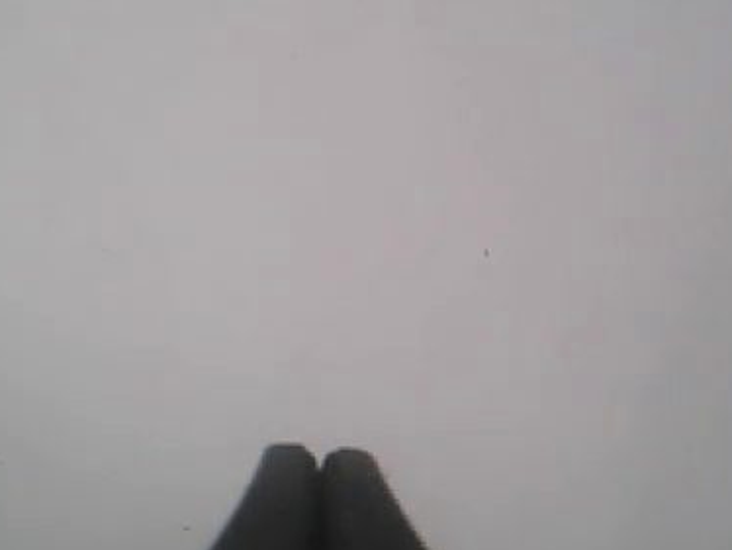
depth to point [572, 457] = 12 inches
true distance point [8, 366] to point [310, 521] = 8 inches
estimated 3D distance, point [145, 531] to point [466, 288] = 5 inches
point [310, 521] distance to camera = 4 inches
